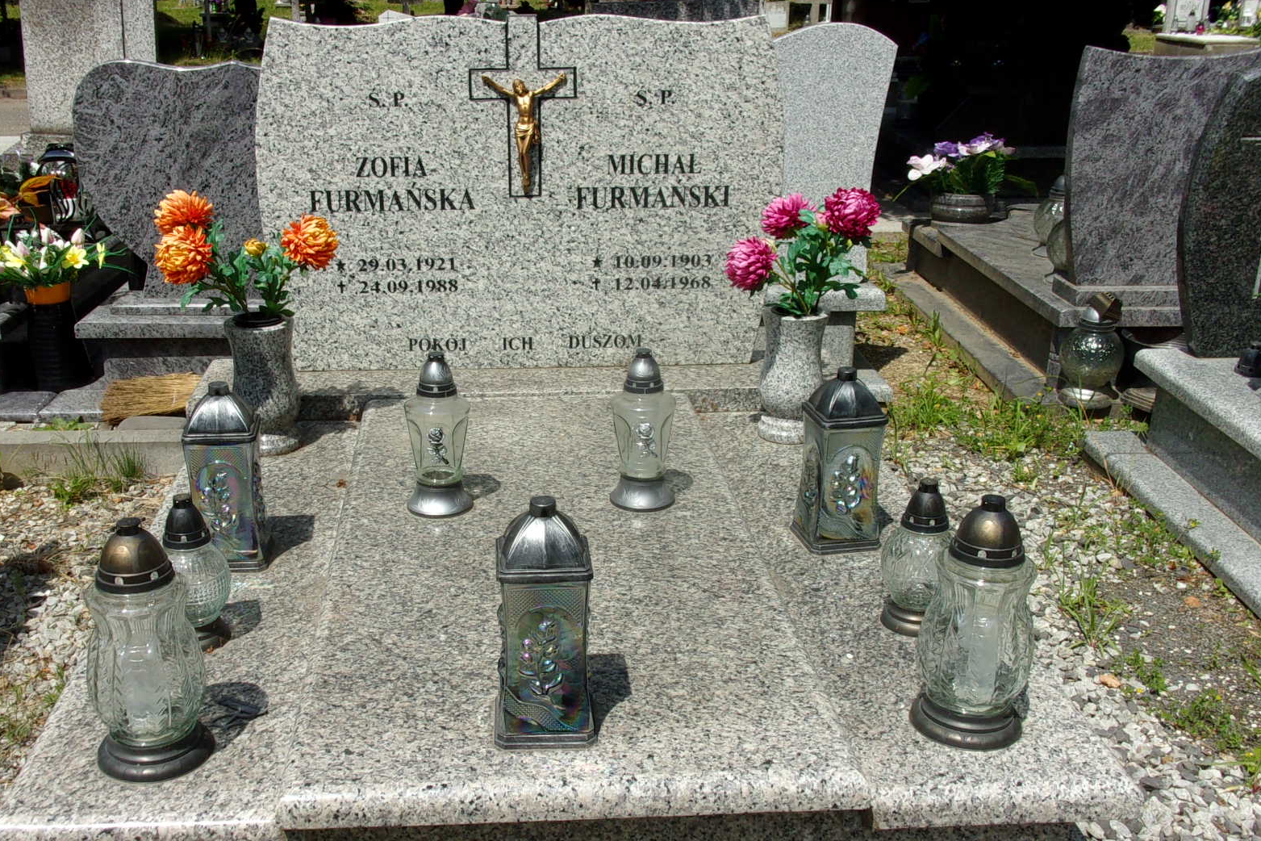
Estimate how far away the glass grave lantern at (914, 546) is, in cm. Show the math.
Opposite edges: (934, 477), (889, 629)
Physical size ≈ 27.4 cm
Size in the image = √((934 - 889)² + (629 - 477)²) = 159 px
Focal length ≈ 1340 px
Depth = focal length × physical size / size in the image = 1340 × 27.4 / 159 = 230.9 cm
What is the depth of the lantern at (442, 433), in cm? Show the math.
Opposite edges: (434, 350), (439, 518)
Physical size ≈ 35.2 cm
Size in the image = √((439 - 434)² + (518 - 350)²) = 168 px
Depth = focal length × physical size / size in the image = 1340 × 35.2 / 168 = 280.8 cm
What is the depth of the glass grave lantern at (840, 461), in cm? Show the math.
Opposite edges: (847, 366), (834, 553)
Physical size ≈ 36.7 cm
Size in the image = √((847 - 834)² + (553 - 366)²) = 187 px
Depth = focal length × physical size / size in the image = 1340 × 36.7 / 187 = 263.0 cm
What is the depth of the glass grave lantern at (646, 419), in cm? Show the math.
Opposite edges: (643, 347), (641, 511)
Physical size ≈ 32.9 cm
Size in the image = √((643 - 641)² + (511 - 347)²) = 164 px
Depth = focal length × physical size / size in the image = 1340 × 32.9 / 164 = 268.8 cm
